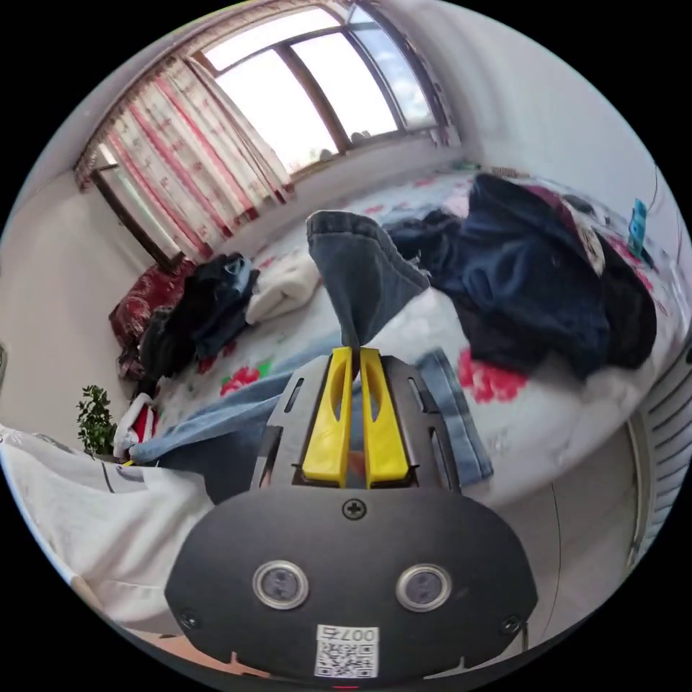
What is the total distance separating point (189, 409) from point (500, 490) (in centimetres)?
90.6

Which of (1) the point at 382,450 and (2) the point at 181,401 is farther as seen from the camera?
(2) the point at 181,401

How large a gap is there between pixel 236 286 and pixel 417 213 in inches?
30.39

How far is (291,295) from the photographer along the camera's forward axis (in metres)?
0.598

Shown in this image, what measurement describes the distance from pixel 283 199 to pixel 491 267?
5.262 ft

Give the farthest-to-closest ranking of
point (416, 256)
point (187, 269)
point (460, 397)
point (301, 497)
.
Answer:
1. point (187, 269)
2. point (416, 256)
3. point (460, 397)
4. point (301, 497)

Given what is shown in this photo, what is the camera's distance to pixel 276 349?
568 mm

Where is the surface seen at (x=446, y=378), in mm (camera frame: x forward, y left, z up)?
(331, -167, -42)

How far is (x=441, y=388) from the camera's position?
0.324 m

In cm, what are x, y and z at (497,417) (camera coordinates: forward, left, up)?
(26.3, -23.0, -9.9)

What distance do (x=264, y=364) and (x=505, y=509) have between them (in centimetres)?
61.6

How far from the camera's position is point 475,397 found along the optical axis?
0.972 feet

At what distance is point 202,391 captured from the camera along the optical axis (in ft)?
2.059

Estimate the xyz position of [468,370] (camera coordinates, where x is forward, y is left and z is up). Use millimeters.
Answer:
(326, -210, -31)

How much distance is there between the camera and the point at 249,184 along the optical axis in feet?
3.670

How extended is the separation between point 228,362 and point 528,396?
826 mm

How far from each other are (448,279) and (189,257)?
6.421 ft

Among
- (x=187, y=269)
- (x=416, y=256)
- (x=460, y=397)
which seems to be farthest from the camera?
(x=187, y=269)

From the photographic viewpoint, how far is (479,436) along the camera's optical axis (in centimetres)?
25.9

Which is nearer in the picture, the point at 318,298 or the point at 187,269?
the point at 318,298

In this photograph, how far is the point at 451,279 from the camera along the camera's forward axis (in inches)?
17.10

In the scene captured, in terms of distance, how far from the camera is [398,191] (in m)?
1.105
